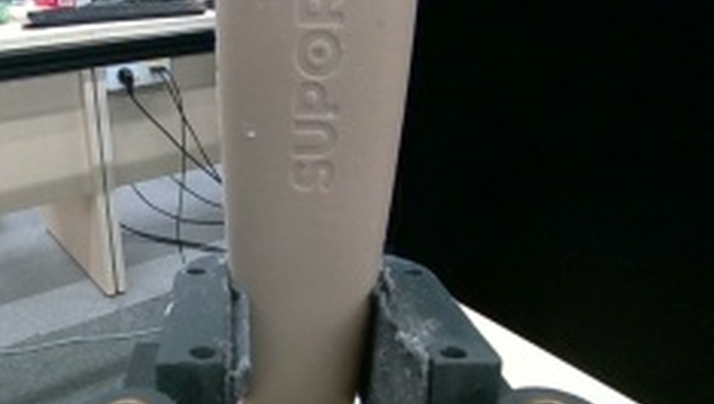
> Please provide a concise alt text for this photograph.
A robotic gripper holds a beige handle with raised lettering in an indoor workspace.
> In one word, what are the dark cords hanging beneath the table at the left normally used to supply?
Electricity
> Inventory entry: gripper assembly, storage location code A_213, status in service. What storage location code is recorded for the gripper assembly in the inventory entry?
The recorded storage location code is A_213.
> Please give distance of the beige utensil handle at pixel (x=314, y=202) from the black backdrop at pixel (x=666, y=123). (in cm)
102.9 cm
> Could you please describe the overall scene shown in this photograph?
A beige, embossed handle stands upright between the dark jaws of a gripper in the foreground. To the left, a table with cables hanging beneath it stands on a grey floor. The right side is dominated by a plain black area, with a pale surface edge below it.
